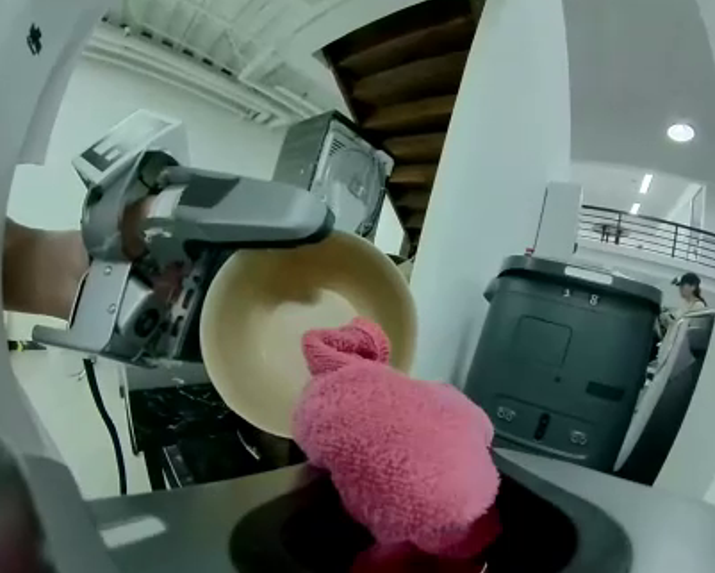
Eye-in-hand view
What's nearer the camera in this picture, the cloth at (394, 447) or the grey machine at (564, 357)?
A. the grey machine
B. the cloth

B.

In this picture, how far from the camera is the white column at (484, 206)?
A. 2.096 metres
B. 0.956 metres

B.

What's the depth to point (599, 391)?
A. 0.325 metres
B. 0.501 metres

B.

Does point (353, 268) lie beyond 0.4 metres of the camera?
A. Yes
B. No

B.

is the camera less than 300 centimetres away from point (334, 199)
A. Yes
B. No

A.

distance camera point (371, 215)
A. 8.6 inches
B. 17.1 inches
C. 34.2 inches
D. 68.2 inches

D.

